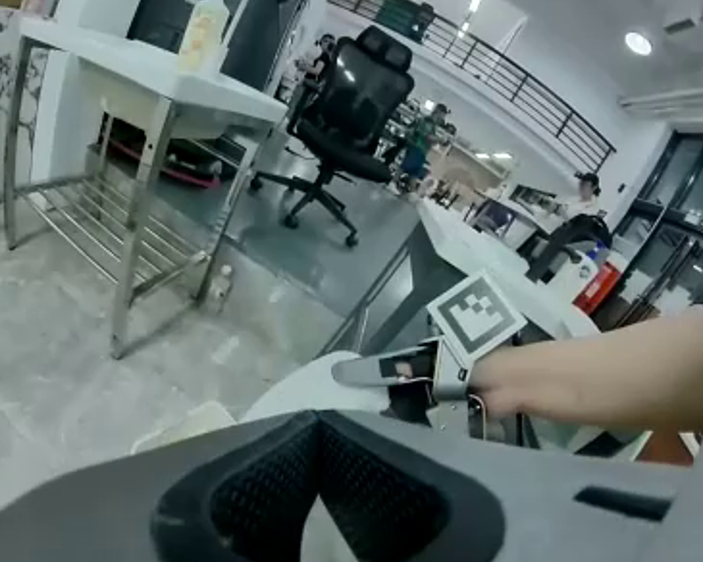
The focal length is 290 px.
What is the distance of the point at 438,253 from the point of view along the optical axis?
1.374 ft

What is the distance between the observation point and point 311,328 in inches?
42.30

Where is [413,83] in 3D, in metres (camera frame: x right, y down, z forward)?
(0.406, -1.200, 1.573)

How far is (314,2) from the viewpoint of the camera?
120.03 inches

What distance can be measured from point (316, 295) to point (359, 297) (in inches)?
9.16

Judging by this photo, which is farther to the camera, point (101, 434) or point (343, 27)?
point (343, 27)

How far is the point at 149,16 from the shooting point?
756 mm

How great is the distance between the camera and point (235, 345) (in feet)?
3.389

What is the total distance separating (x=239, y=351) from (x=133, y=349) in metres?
0.377

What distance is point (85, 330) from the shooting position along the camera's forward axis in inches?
27.18

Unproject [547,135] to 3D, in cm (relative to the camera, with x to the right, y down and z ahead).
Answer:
(406.4, -286.8, 505.9)

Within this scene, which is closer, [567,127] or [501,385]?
[501,385]

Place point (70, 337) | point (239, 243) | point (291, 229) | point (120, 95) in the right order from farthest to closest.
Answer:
1. point (291, 229)
2. point (239, 243)
3. point (70, 337)
4. point (120, 95)

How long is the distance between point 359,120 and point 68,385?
180.2 cm

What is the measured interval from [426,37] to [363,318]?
22.314 ft

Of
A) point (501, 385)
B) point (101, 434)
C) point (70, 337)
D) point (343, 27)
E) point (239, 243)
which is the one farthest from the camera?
point (343, 27)

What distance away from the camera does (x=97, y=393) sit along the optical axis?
0.595 m

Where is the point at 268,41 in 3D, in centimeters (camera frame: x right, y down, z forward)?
(-32.7, -103.2, 98.9)

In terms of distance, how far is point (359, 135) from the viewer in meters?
1.624

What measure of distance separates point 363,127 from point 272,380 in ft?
4.745

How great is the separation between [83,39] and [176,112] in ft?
1.059

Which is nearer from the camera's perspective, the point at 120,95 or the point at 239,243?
the point at 120,95

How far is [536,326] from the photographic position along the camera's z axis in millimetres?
439
